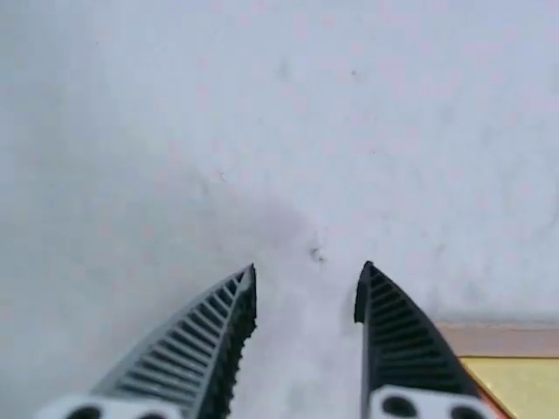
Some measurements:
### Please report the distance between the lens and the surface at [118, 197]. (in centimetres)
~15.2 cm

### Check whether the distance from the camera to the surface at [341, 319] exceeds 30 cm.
No

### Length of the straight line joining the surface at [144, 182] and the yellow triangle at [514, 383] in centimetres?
~16.0 cm

